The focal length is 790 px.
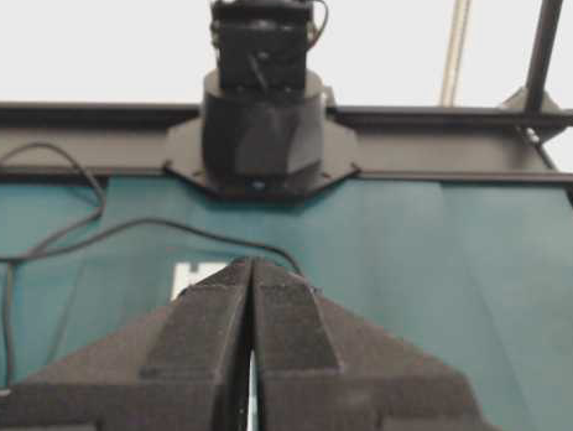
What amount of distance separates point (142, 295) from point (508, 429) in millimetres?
297

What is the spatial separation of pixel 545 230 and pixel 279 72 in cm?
28.8

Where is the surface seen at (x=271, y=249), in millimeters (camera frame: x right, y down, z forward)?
(-13, 30, 690)

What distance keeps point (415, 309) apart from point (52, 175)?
0.40 metres

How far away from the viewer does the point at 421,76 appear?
4.724ft

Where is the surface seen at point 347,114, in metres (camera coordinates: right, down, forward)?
(0.071, -0.117, 0.924)

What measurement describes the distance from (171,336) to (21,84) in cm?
137.6

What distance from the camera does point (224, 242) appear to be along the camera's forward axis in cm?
70.1

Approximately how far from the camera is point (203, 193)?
0.78 meters

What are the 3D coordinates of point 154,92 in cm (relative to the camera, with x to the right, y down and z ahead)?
(-23.4, -21.8, 139.6)

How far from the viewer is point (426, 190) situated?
0.80m

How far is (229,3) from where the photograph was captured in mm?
689

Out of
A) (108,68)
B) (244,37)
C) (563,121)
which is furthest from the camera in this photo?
(108,68)

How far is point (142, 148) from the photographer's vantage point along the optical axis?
2.853ft

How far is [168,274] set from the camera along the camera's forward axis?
0.66 metres

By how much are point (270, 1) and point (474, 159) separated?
11.85 inches

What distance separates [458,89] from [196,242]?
89.3cm

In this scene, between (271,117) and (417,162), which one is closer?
(271,117)

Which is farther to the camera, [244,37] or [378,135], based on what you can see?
[378,135]

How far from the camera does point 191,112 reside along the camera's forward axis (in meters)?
0.93

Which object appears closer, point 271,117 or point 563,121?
point 271,117

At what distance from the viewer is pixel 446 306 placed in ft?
2.08

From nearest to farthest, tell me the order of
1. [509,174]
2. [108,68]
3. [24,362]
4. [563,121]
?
[24,362], [509,174], [563,121], [108,68]
